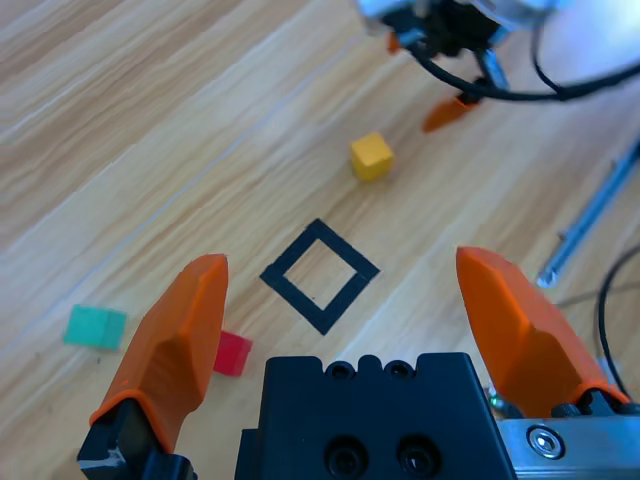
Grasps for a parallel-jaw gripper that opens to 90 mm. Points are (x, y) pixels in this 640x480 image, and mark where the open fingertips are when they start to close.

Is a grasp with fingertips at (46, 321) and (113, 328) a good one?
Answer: No

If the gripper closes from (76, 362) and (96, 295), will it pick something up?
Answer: Yes

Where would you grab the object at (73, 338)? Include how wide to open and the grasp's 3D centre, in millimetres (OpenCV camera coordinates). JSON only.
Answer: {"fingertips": [[92, 302], [104, 361]], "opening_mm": 70, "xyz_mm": [-246, 98, 434]}

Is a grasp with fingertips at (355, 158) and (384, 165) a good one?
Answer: No

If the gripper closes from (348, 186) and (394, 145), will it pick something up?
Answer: Yes

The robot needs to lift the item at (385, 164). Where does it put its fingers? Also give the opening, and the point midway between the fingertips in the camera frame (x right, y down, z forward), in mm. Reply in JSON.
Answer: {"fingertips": [[341, 155], [399, 168]], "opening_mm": 76, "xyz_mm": [65, -104, 507]}

